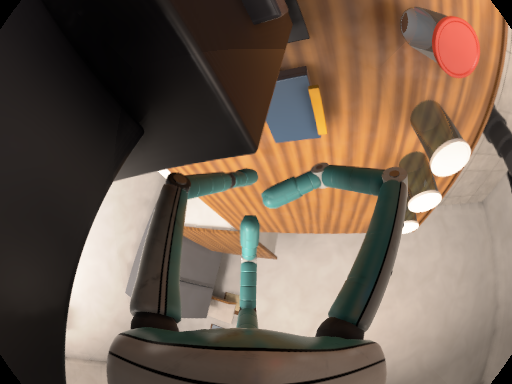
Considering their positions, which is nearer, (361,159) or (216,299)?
(361,159)

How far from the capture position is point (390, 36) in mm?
173

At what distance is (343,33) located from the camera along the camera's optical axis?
206 millimetres

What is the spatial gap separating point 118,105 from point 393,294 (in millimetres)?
2636

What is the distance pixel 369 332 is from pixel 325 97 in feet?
8.165

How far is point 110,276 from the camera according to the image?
61.78 inches

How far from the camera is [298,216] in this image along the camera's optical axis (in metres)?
0.855

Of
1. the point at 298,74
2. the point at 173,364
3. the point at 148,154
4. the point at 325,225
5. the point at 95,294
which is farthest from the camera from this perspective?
the point at 95,294

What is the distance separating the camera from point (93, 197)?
3.3cm

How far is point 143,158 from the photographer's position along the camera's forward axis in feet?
0.207

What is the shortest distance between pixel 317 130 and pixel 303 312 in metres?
2.329

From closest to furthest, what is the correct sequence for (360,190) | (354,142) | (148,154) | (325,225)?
1. (148,154)
2. (360,190)
3. (354,142)
4. (325,225)

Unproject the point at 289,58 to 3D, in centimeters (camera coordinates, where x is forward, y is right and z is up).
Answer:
(27.8, 6.3, 25.3)

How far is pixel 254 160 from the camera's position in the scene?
56.7 centimetres

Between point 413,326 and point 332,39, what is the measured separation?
2777 mm

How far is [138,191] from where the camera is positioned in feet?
6.919

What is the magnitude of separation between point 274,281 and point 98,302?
2.357m

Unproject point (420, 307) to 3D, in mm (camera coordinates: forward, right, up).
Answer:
(1264, 2034, -1428)

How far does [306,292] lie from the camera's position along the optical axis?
2045 mm

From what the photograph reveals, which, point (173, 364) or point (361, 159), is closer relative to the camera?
point (173, 364)

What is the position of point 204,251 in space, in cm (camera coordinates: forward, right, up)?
(207.8, -62.5, -72.2)

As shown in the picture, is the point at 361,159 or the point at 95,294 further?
the point at 95,294

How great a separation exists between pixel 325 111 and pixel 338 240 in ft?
7.490
